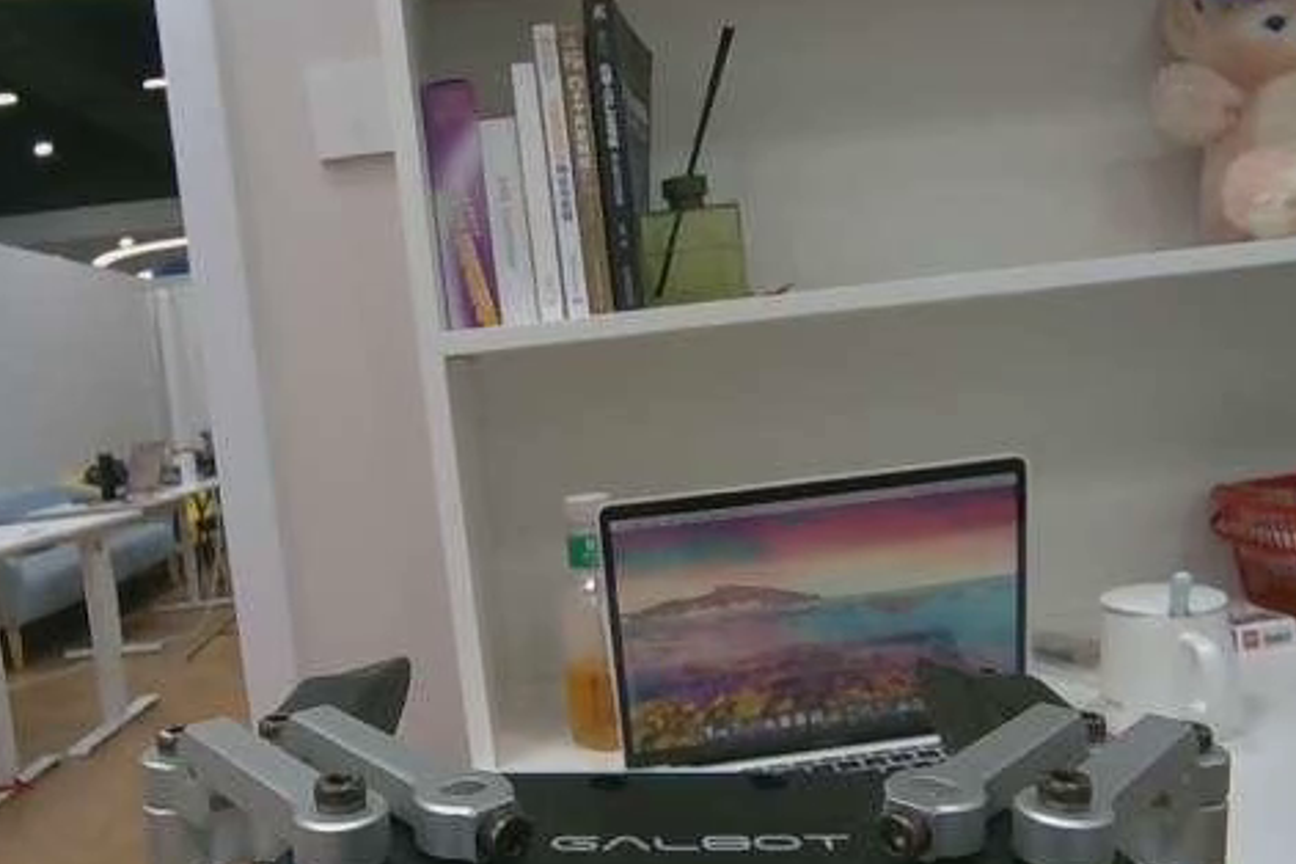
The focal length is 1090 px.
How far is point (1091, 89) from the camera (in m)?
1.072
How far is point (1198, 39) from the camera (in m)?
1.012
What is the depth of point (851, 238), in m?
1.073
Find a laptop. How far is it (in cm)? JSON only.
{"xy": [780, 609], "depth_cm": 75.8}
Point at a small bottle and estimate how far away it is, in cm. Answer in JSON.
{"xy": [579, 620], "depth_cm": 86.4}
